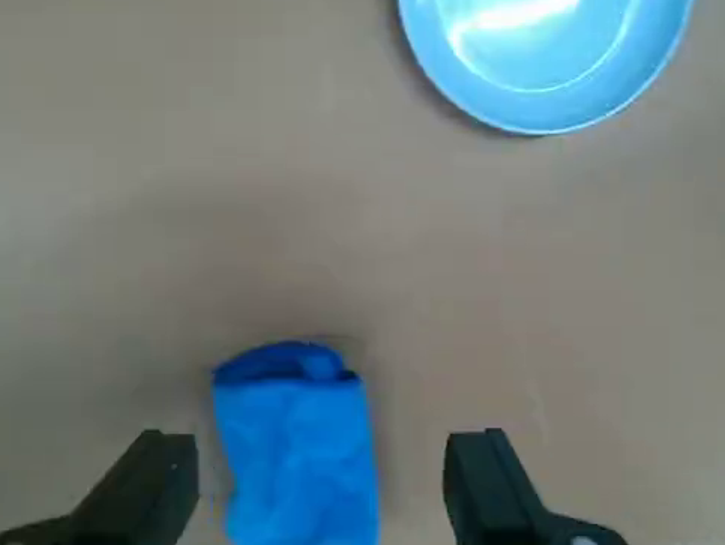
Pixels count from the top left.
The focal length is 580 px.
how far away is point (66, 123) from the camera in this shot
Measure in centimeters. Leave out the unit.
38.5
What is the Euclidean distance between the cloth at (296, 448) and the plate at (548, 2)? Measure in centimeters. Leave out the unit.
35.4
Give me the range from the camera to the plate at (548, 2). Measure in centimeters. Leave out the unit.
38.8
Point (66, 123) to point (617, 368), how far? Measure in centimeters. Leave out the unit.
44.4
